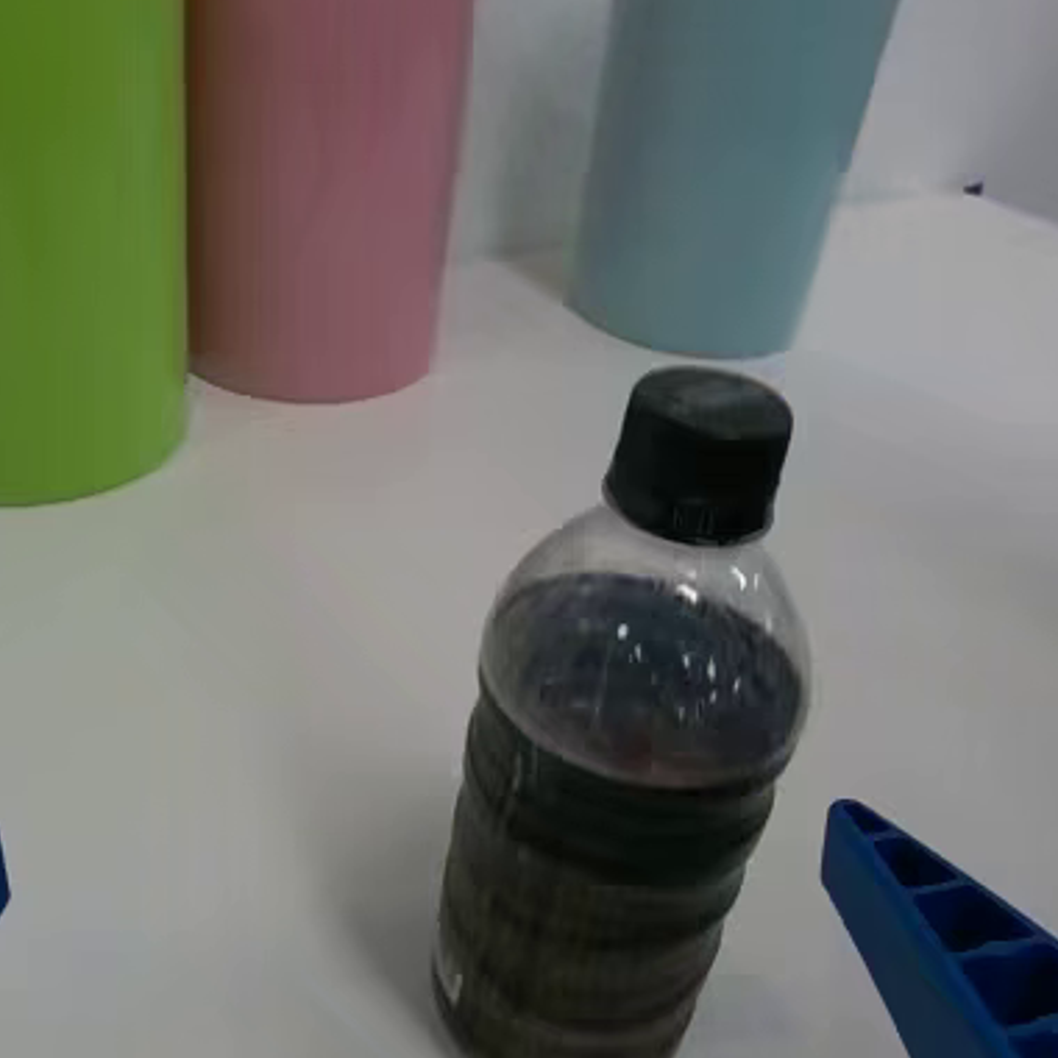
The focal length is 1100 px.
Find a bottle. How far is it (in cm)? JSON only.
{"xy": [625, 780], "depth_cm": 20.5}
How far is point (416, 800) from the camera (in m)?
0.345
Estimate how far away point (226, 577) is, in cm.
44.0
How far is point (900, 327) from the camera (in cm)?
73.6
